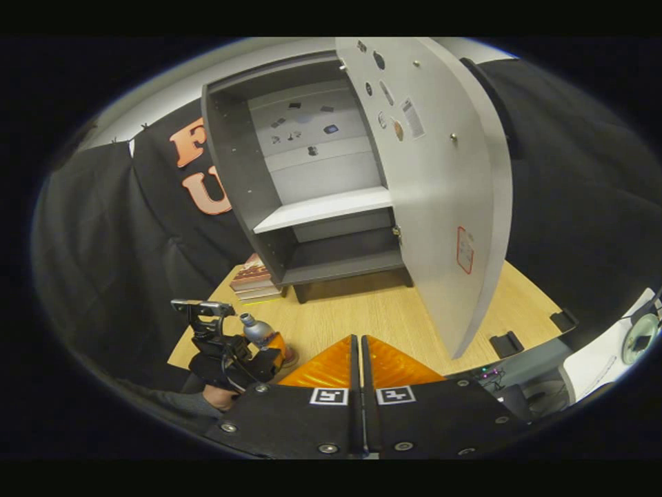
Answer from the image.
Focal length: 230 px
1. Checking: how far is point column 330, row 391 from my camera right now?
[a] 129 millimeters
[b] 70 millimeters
[b]
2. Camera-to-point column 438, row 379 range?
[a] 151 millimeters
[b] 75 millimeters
[b]
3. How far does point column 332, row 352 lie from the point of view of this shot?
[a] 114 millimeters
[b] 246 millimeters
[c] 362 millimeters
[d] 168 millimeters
[a]
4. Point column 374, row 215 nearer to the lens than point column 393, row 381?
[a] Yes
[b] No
[b]
